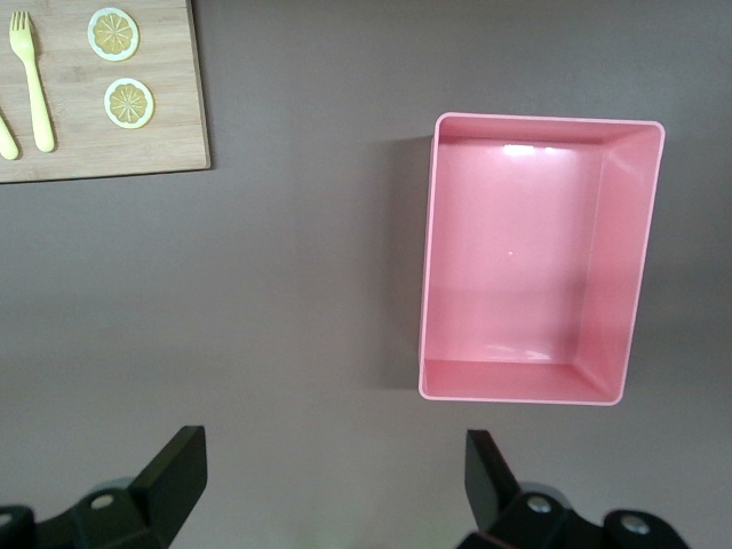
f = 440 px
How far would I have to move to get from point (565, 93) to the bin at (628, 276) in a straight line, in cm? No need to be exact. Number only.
24
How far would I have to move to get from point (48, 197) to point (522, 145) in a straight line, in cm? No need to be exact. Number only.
62
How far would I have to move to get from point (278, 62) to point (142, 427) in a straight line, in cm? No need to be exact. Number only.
54
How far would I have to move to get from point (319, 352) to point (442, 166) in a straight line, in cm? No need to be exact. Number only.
30
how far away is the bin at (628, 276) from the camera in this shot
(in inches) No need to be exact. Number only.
20
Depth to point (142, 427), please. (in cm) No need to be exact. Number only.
64
